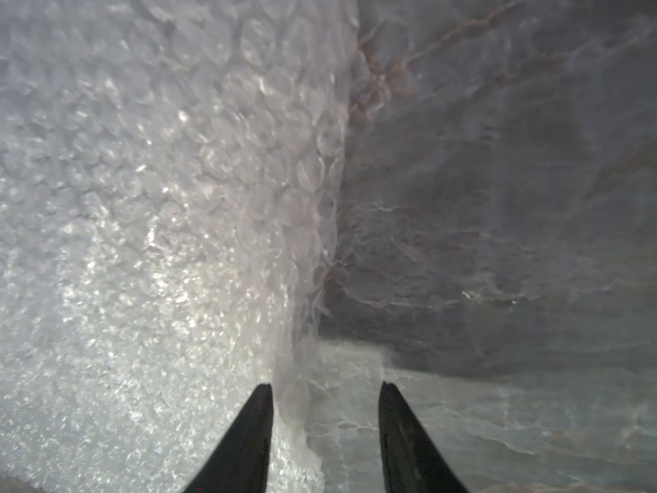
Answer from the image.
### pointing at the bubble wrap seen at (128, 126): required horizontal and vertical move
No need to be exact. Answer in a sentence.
Slide 6 centimetres to the left and 8 centimetres up.

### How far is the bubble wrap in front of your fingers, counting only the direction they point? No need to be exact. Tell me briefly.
Roughly 4 centimetres ahead of the tips.

